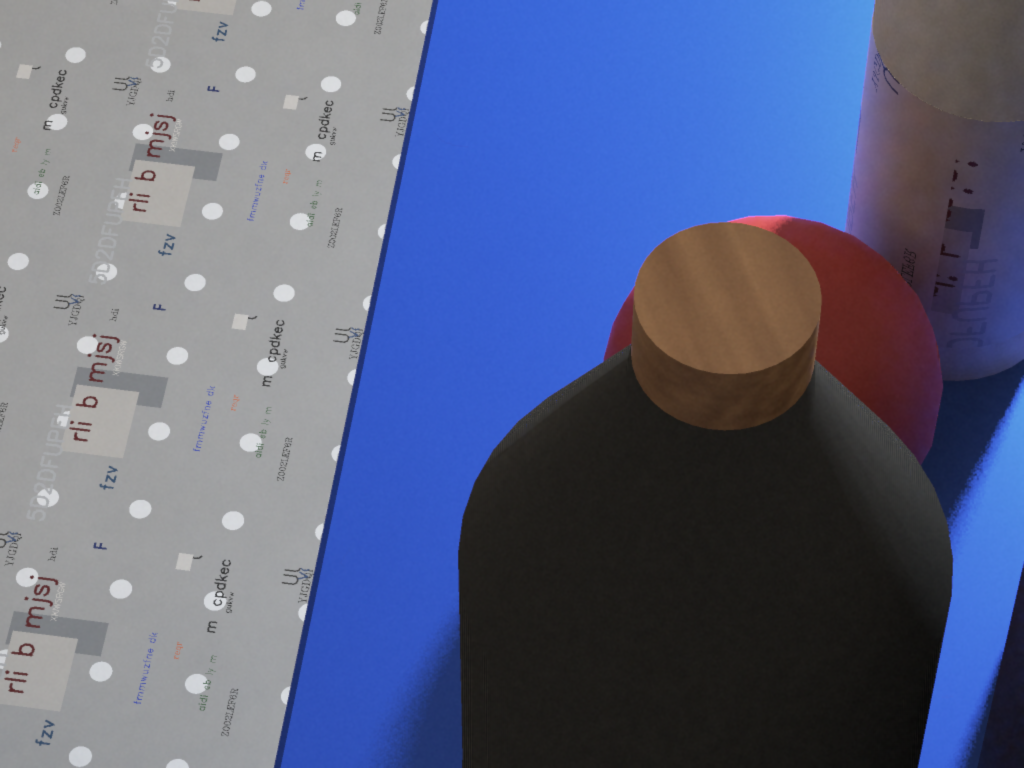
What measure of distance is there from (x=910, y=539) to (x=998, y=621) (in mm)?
287

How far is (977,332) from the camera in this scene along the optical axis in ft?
3.03

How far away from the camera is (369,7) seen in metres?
2.15

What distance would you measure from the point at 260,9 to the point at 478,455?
49.49 inches

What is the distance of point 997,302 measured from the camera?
91.3 cm

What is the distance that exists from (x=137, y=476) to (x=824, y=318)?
1142 mm

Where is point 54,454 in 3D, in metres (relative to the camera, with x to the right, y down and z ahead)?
(-0.252, 0.039, 1.971)

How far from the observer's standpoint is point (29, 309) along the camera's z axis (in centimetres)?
202.7

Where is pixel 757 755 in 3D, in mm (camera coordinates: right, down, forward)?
(42, 63, 611)

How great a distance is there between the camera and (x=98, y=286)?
2.04 m

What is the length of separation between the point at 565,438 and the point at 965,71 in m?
0.26

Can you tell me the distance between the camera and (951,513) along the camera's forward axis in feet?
3.01

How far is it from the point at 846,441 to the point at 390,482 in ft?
1.09

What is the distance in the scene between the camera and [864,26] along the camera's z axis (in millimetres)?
1009

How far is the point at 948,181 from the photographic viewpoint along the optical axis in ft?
2.86

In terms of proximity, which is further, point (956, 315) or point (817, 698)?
point (956, 315)

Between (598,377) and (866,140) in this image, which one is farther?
(866,140)

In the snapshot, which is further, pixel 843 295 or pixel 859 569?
pixel 843 295

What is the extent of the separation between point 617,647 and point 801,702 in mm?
33

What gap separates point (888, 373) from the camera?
860 millimetres

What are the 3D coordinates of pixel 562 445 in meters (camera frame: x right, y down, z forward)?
(0.009, 0.010, 0.609)
